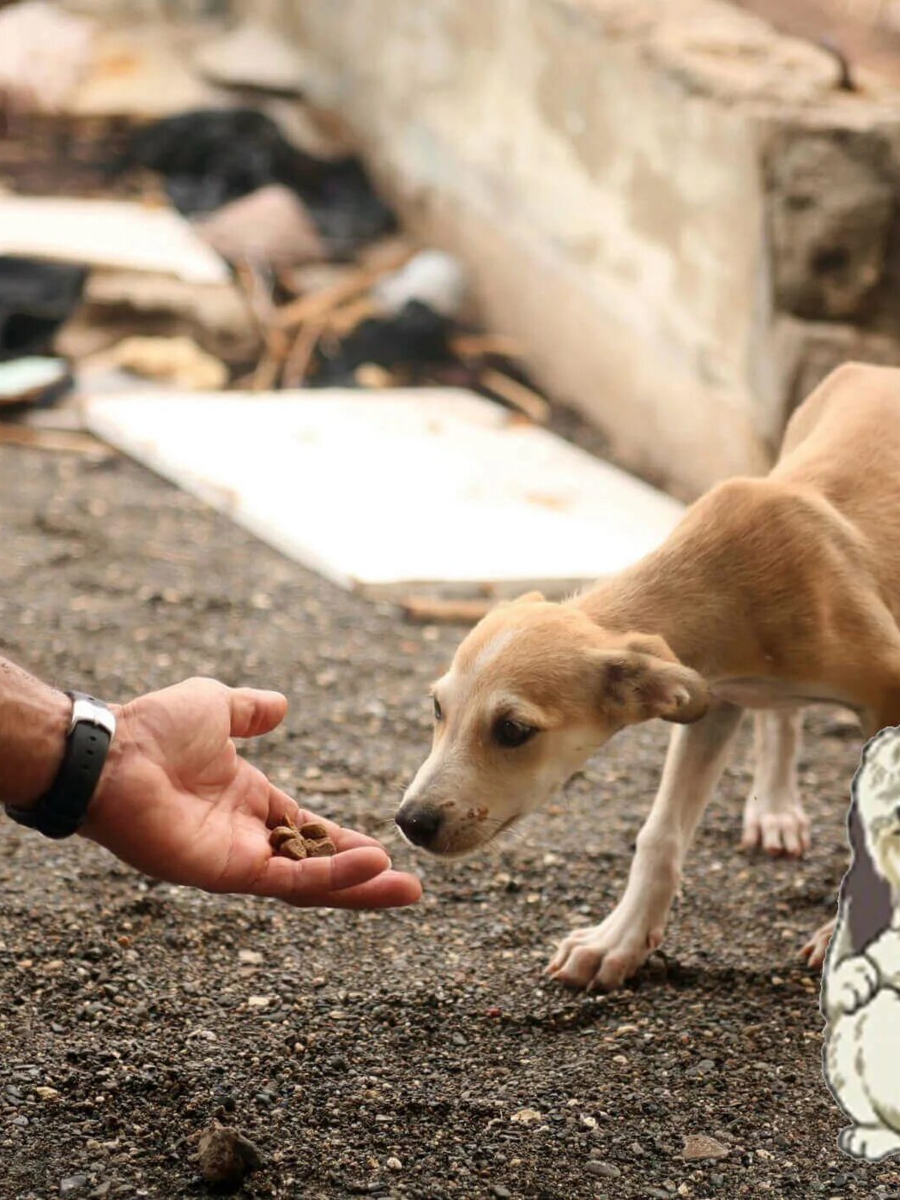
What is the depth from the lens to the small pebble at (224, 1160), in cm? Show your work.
Opposite edges: (196, 1157), (261, 1157)
Physical span parallel to the image plane ≈ 9.3 cm
Span in pixels = 261 - 196 = 65 px
Focal length ≈ 1720 px
Depth = focal length · physical span / span in pixels = 1720 · 9.3 / 65 = 246.1 cm
